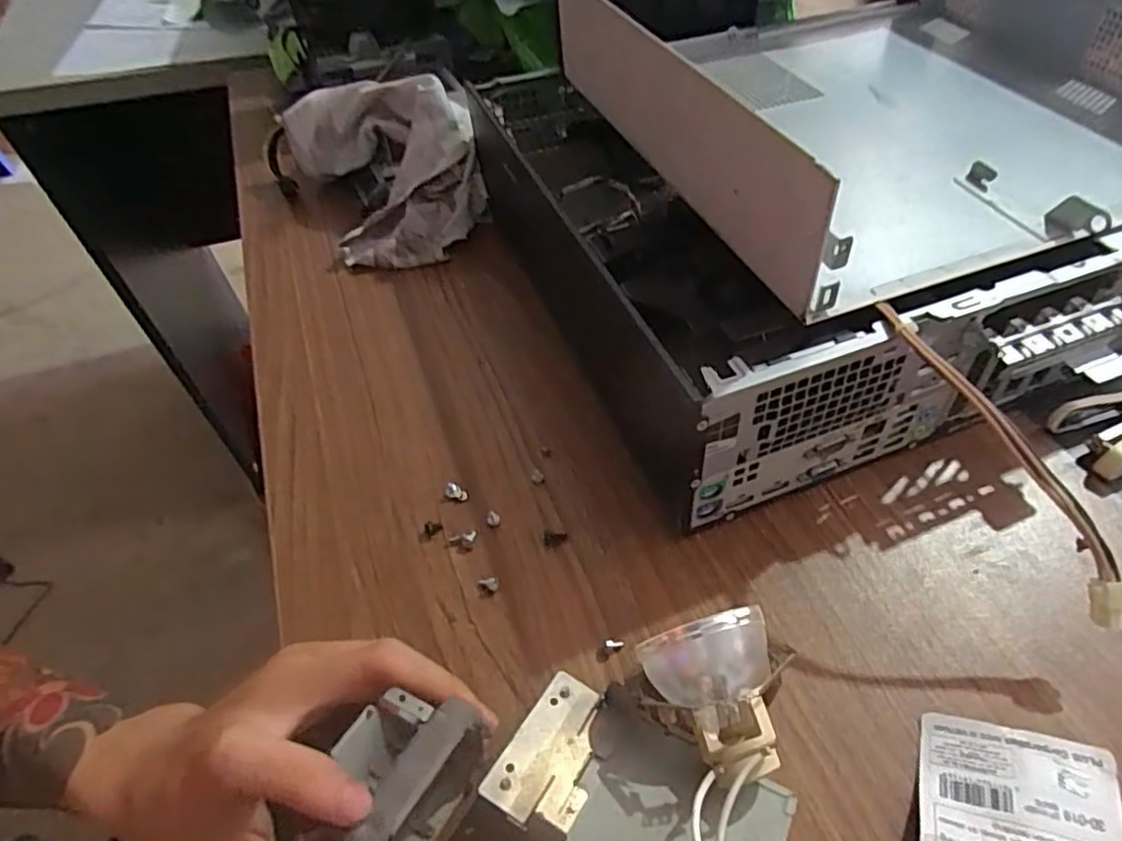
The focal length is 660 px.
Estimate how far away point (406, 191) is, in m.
0.49
